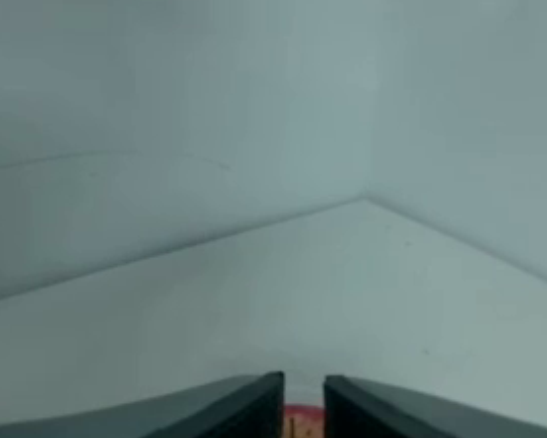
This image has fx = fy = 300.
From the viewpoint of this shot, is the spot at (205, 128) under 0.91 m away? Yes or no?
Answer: Yes.
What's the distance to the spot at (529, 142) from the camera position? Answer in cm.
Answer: Looks like 28.8 cm.
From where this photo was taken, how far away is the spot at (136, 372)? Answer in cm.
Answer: That's 24.2 cm.
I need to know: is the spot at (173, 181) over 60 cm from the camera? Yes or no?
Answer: No.
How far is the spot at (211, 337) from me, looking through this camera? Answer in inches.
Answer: Roughly 10.9 in from the viewpoint.
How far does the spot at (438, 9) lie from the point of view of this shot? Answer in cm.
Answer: Depth: 34.5 cm.
